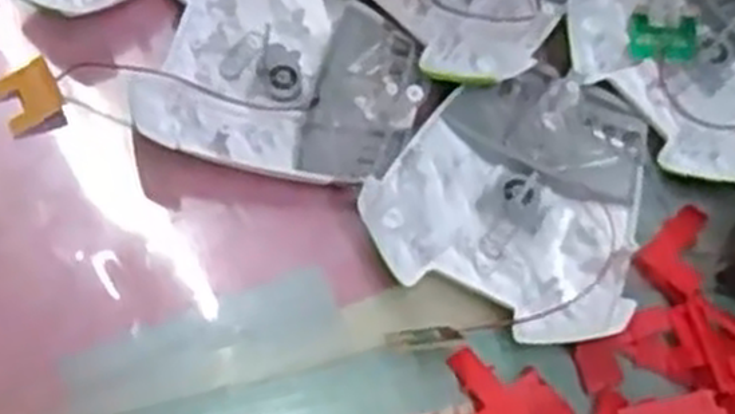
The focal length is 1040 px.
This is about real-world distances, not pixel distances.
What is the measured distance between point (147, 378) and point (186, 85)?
0.114 metres

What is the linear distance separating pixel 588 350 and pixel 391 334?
0.234ft

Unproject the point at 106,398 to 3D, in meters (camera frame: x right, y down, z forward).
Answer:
(-0.096, 0.070, 0.373)

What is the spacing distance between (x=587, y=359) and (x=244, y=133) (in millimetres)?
154

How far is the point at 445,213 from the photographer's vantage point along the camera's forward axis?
0.413m

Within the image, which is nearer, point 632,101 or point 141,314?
point 141,314

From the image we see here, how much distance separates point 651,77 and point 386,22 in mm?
105

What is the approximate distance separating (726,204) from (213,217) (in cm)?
20.2

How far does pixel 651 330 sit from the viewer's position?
40.6 centimetres

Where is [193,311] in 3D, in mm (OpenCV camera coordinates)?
(-66, 40, 391)

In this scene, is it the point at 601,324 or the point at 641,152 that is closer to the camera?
the point at 601,324

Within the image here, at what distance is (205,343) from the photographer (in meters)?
0.389

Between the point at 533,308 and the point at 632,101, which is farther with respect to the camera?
the point at 632,101

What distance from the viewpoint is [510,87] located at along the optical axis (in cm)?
43.5

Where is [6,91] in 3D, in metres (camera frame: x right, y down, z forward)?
(-0.144, -0.047, 0.406)

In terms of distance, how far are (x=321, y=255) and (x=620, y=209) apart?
114 mm

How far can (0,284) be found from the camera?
1.253ft

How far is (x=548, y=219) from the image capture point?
41.7 centimetres

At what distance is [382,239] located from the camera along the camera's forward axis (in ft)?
1.298

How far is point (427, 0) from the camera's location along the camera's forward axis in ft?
1.404

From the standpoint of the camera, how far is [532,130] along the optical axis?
428 millimetres
